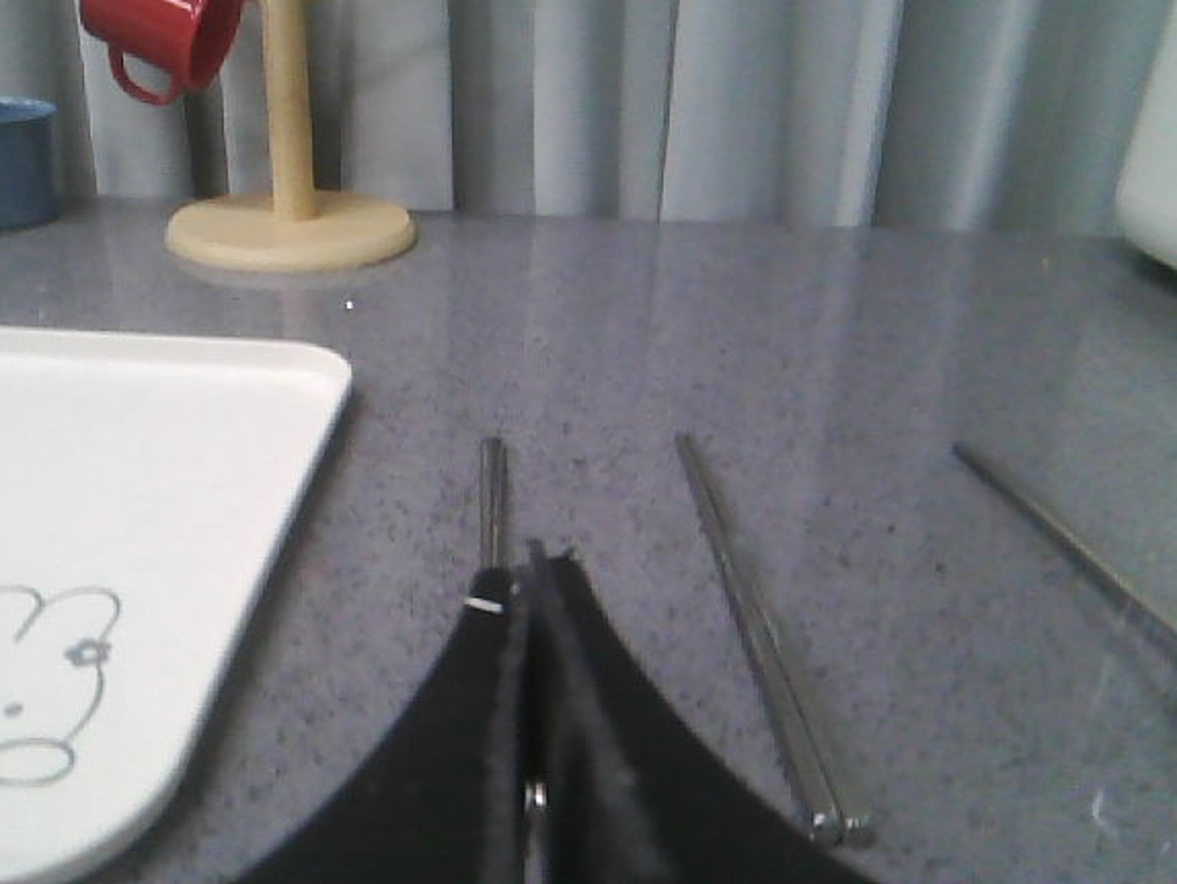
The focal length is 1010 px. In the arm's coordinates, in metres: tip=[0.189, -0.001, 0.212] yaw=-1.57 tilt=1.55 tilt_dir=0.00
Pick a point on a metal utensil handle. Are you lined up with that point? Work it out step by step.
Metal utensil handle: pixel (491, 484)
Where the gripper would land if lowered straight down: below the picture
Error right in the picture ≈ -0.014 m
Error up in the picture ≈ 0.220 m
Picture right, in the arm's axes = (cos(yaw), sin(yaw)) = (cos(-1.57), sin(-1.57)) = (0.001, -1.000)
Picture up, in the arm's axes = (-sin(yaw), cos(yaw)) = (1.000, 0.001)
Move = error right · picture right + error up · picture up = -0.014 · (0.001, -1.000) + 0.220 · (1.000, 0.001) = (0.220, 0.014) m
Target = tip + move = (0.189, -0.001) + (0.220, 0.014) = (0.409, 0.013) m
Distance to move = √(0.220² + 0.014²) = 0.220 m
Lined up (within 0.02 m)? 0.220 ≥ 0.02, so no
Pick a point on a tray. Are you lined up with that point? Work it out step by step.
Tray: pixel (46, 492)
Where the gripper would land if lowered straight down: below the picture
Error right in the picture ≈ -0.163 m
Error up in the picture ≈ 0.204 m
Picture right, in the arm's axes = (cos(yaw), sin(yaw)) = (cos(-1.57), sin(-1.57)) = (0.001, -1.000)
Picture up, in the arm's axes = (-sin(yaw), cos(yaw)) = (1.000, 0.001)
Move = error right · picture right + error up · picture up = -0.163 · (0.001, -1.000) + 0.204 · (1.000, 0.001) = (0.204, 0.163) m
Target = tip + move = (0.189, -0.001) + (0.204, 0.163) = (0.393, 0.162) m
Distance to move = √(0.204² + 0.163²) = 0.261 m
Lined up (within 0.02 m)? 0.261 ≥ 0.02, so no
